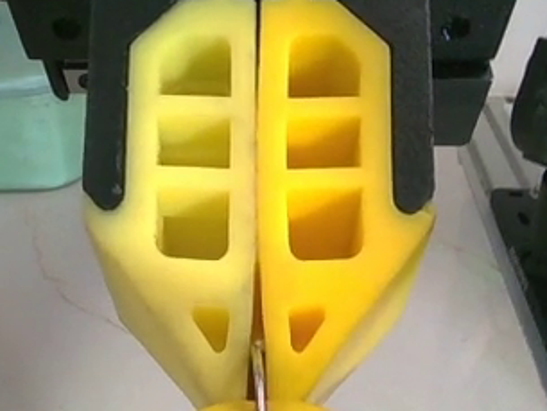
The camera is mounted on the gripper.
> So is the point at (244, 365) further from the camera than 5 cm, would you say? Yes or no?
yes
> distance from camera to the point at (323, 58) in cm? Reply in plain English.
The point at (323, 58) sits 11.0 cm from the camera.
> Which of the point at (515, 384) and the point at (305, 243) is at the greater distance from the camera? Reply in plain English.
Of the point at (515, 384) and the point at (305, 243), the one with the larger depth is the point at (515, 384).
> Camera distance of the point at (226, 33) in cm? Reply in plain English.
The point at (226, 33) appears at a camera distance of 10.6 cm.
